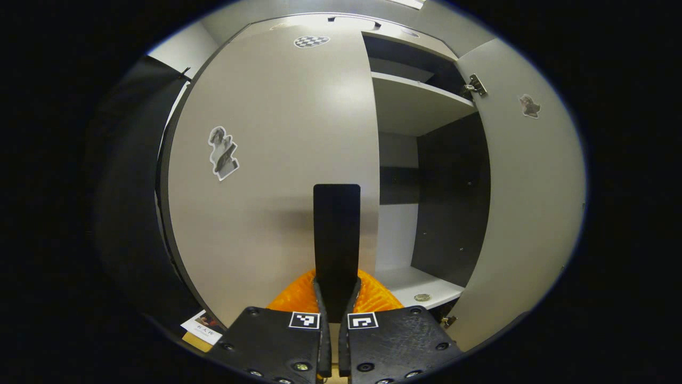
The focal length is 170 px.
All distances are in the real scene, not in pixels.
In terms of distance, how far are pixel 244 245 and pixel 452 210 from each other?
390mm

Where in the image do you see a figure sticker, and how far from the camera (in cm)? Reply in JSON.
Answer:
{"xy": [224, 153], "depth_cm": 13.2}

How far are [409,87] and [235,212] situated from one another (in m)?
0.295

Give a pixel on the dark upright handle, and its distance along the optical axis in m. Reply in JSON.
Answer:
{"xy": [337, 234], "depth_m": 0.107}

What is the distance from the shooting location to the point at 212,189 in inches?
5.20

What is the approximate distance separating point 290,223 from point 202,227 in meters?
0.100

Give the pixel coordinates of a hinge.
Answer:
(473, 85)

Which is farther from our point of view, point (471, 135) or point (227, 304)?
point (471, 135)

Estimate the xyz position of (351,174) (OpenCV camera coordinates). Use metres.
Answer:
(0.010, -0.020, 0.151)

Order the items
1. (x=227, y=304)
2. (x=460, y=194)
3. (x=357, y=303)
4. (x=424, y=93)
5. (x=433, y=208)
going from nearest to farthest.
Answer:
(x=357, y=303) < (x=227, y=304) < (x=424, y=93) < (x=460, y=194) < (x=433, y=208)

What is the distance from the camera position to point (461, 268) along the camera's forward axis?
266 millimetres

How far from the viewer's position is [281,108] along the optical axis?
0.455 feet

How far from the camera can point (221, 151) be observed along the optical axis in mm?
132

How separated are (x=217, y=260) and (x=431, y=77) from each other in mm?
582

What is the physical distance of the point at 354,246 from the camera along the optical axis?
0.108 m

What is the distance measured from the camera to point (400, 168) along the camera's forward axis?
0.457 m

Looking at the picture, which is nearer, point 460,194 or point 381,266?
point 460,194

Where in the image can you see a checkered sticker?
(311, 41)

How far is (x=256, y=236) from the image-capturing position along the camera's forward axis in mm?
141

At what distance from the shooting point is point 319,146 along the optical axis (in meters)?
0.146

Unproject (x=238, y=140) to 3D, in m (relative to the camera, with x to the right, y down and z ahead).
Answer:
(-0.096, -0.059, 0.134)
